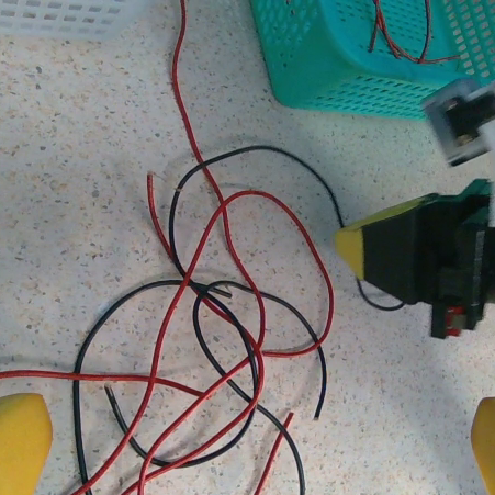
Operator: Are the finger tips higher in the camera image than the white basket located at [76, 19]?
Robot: No.
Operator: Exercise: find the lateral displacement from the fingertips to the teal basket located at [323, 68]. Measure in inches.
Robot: Right by 1.6 inches.
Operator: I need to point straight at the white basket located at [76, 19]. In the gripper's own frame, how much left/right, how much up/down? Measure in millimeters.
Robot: Left by 106 millimeters and up by 87 millimeters.
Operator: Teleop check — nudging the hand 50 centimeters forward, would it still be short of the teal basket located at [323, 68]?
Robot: No.
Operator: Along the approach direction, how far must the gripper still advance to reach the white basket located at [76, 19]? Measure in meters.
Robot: 0.207 meters.
